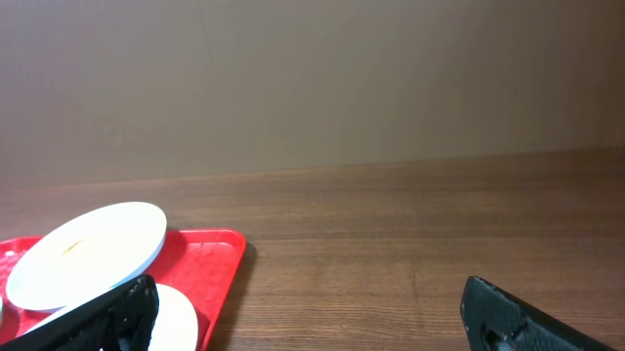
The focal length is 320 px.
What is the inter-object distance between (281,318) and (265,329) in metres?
0.02

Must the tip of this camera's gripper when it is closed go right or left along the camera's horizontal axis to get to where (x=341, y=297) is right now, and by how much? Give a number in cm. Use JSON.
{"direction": "right", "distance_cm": 3.3}

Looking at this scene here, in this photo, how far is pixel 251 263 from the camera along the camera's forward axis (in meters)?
0.39

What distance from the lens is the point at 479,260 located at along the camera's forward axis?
1.140 ft

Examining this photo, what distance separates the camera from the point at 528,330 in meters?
0.07

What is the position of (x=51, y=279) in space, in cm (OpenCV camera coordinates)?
(-31.8, 13.0, 38.6)

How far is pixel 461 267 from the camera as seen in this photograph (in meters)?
0.34

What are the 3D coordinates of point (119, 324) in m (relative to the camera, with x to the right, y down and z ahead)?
(-0.046, 0.037, 0.076)

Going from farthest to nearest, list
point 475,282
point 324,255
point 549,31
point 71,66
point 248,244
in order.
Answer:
point 71,66 → point 549,31 → point 248,244 → point 324,255 → point 475,282

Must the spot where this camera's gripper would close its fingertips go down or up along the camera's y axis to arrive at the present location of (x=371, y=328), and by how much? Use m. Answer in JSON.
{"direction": "down", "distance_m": 0.106}

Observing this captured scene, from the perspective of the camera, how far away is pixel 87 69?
1.883 feet

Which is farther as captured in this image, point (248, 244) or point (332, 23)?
point (332, 23)

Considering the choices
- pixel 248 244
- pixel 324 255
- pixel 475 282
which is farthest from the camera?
pixel 248 244

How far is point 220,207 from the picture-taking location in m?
0.52

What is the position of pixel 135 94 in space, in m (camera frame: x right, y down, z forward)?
(-0.326, -0.150, 0.588)

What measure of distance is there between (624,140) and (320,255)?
592mm

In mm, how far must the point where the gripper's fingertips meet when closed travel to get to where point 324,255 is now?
298

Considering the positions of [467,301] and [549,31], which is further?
[549,31]

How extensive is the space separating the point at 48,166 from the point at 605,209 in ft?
3.23

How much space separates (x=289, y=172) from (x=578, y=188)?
460 mm

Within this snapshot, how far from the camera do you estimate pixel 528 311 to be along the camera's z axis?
2.74 inches

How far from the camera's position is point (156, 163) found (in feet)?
2.13

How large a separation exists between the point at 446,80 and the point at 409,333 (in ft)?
1.38

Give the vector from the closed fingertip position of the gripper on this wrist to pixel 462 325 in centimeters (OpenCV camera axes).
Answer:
(13.6, 10.0, 18.5)

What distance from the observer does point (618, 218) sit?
386 millimetres

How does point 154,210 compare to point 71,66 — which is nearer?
point 154,210

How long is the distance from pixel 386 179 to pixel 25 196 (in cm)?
73.9
